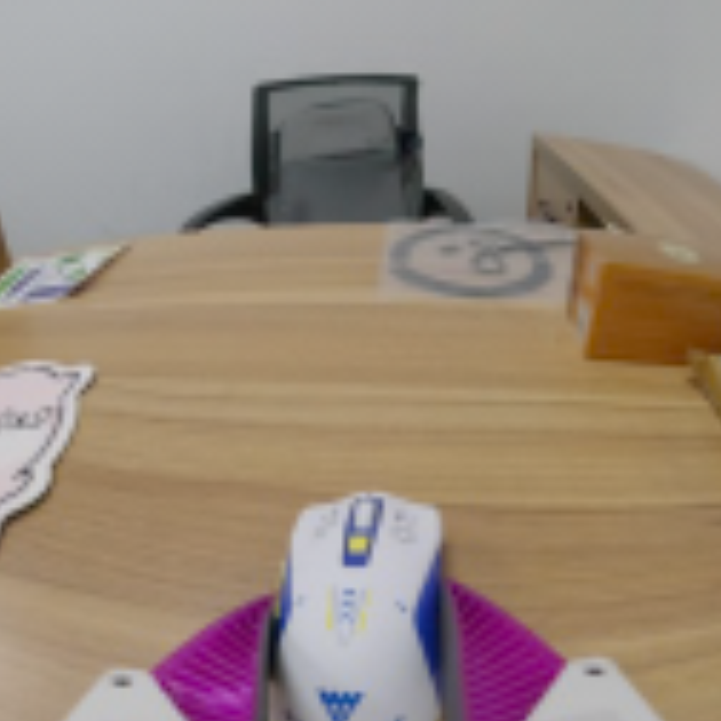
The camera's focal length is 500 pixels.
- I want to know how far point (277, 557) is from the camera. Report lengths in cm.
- About 21.7cm.
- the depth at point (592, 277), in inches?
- About 12.3in.
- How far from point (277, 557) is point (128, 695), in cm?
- About 14.3cm.
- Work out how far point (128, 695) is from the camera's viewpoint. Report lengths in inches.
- About 3.0in.
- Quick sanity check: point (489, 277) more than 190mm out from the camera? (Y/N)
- Y.
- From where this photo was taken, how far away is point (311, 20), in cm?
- About 129.1cm.
